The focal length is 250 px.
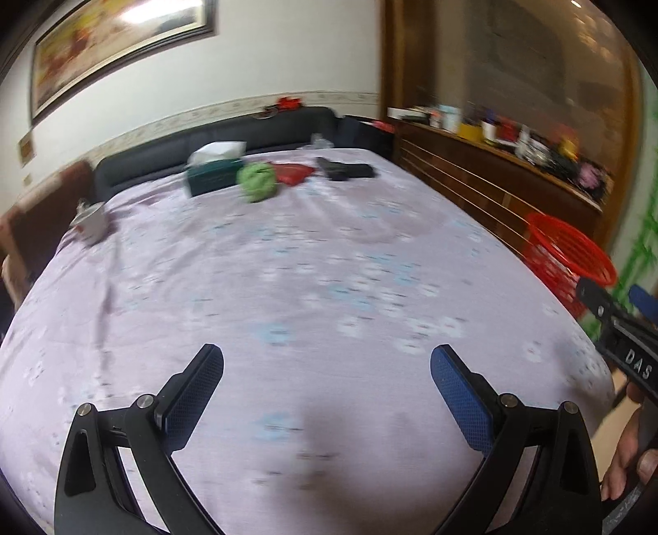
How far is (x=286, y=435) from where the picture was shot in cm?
14.2

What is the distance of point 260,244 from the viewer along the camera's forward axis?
1.053 feet

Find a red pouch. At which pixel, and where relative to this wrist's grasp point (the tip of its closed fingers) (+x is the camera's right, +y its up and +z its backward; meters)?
(293, 173), offset (-0.072, 0.247, -0.373)

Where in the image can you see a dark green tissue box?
(214,177)

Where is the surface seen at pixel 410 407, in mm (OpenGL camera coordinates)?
(59, -95, -156)

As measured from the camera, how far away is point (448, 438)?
13.3 cm

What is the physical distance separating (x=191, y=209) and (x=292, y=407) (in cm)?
41.8

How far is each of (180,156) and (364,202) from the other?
1.401 m

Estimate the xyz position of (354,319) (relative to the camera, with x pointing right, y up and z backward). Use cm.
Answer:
(2.4, -4.1, -22.3)

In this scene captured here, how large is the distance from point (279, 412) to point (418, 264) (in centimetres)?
21.8

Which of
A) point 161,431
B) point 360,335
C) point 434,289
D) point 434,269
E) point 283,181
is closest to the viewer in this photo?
point 161,431

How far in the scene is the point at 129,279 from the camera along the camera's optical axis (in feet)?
0.869

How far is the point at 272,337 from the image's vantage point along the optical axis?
0.207 metres

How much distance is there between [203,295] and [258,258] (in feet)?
0.269

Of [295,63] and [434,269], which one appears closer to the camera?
[434,269]

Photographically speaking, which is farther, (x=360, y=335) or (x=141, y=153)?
(x=141, y=153)

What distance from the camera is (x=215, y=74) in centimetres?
116.0

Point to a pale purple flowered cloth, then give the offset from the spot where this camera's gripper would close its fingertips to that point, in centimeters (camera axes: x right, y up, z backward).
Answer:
[313,264], offset (-1.6, 4.6, -15.6)

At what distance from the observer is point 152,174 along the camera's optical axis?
4.020ft

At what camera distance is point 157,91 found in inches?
42.62

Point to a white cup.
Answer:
[93,224]
